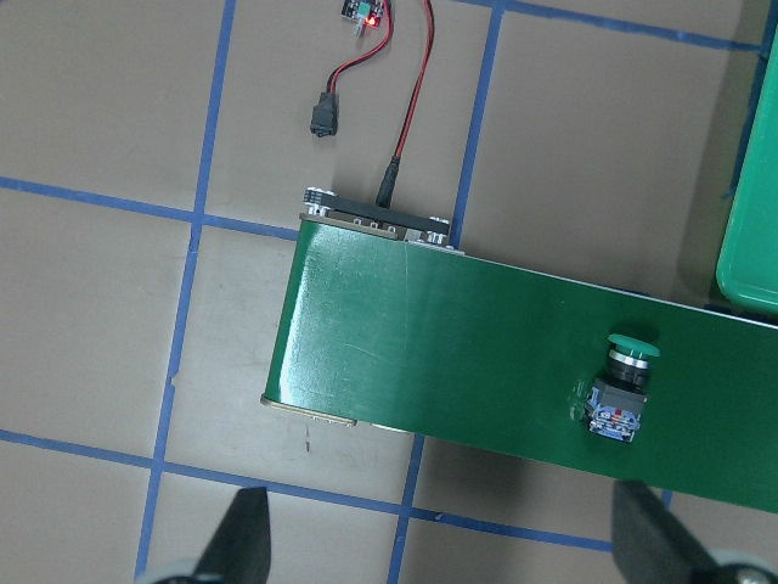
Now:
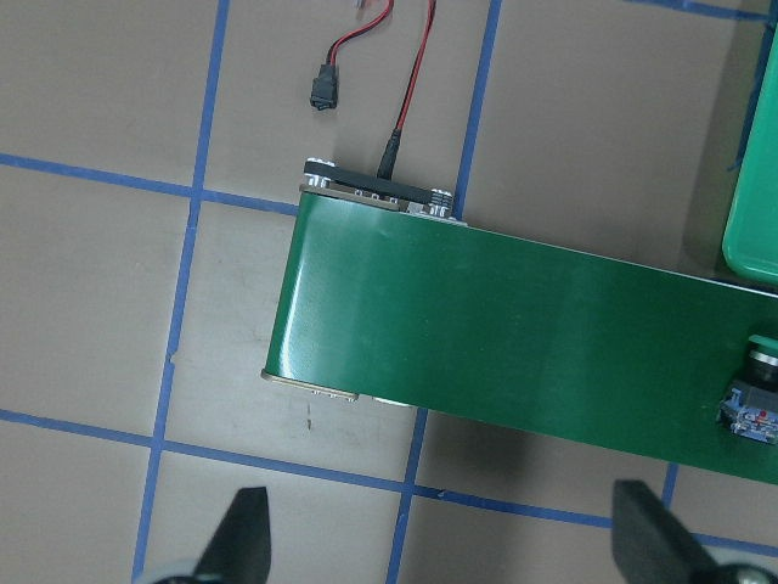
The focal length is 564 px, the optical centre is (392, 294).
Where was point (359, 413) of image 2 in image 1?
[357, 436]
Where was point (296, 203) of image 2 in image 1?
[295, 229]
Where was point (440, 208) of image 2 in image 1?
[438, 236]
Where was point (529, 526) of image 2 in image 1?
[526, 548]
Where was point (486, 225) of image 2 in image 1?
[483, 251]
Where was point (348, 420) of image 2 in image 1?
[346, 442]
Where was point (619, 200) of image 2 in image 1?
[614, 226]
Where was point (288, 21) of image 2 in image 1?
[289, 49]
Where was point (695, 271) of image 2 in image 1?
[688, 299]
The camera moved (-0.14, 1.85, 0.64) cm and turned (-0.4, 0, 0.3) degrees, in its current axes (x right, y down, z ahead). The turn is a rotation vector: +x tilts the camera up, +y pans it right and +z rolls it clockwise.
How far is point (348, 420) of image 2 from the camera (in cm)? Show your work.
Match in image 1: (346, 442)
Lens distortion: small
With the camera's turn undone = (346, 442) rotated by (0.4, 0, -0.3) degrees = (347, 438)
Shift in y = 438 - 420 = 18 px
Pixels from centre = 438 - 294 = 144 px
Depth = (focal length × move down - pixels from centre × move ahead) / shift = (564 × 1.85 - 144 × 0.64) / 18 = (1043.4 - 92.16) / 18 = 951.24 / 18 = 52.8 cm
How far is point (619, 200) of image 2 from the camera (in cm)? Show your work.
Match in image 1: (614, 226)
Lens distortion: small
With the camera's turn undone = (614, 226) rotated by (0.4, 0, -0.3) degrees = (614, 221)
Shift in y = 221 - 200 = 21 px
Pixels from centre = 221 - 294 = -73 px
Depth = (focal length × move down - pixels from centre × move ahead) / shift = (564 × 1.85 - (-73) × 0.64) / 21 = (1043.4 - (-46.72)) / 21 = 1090.12 / 21 = 51.9 cm
